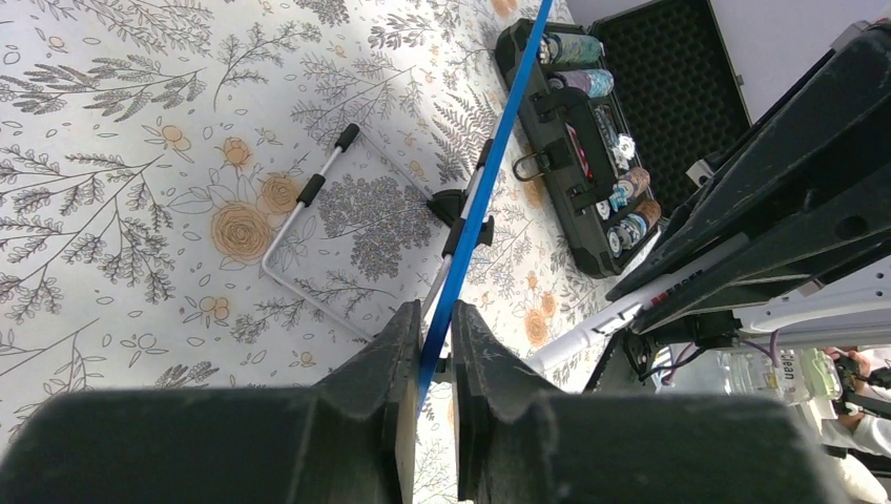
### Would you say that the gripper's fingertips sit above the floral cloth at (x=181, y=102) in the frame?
Nope

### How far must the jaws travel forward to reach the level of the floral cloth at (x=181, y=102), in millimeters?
175

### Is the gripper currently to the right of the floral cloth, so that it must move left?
Yep

